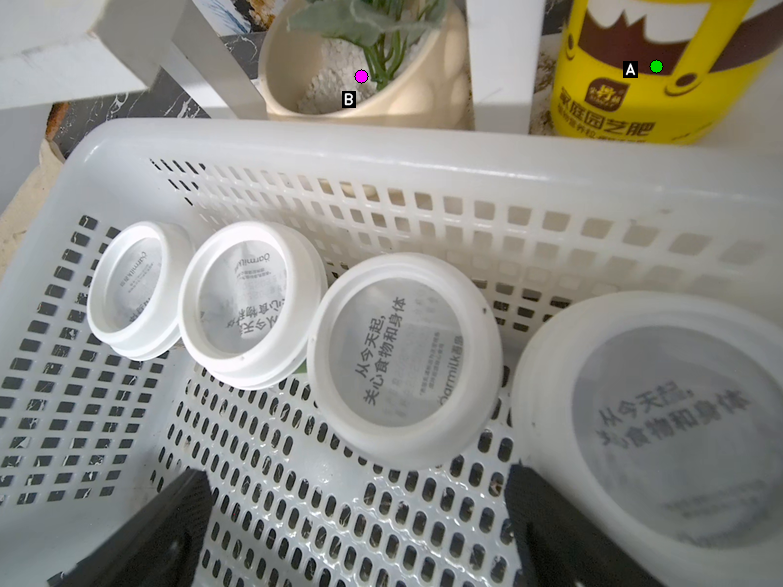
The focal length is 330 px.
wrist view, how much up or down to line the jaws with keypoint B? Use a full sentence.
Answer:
Looking through the wrist camera, the vertical separation between the gripper's forward line and keypoint B is 108 mm up.
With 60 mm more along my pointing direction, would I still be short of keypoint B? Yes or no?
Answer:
Yes.
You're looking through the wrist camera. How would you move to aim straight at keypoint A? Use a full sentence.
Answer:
To center keypoint A on the tool axis, the gripper moves 101 mm to the right and 104 mm up.
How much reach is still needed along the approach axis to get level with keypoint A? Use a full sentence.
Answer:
Measured along the approach axis, the fingertips are short of keypoint A by 73 mm.
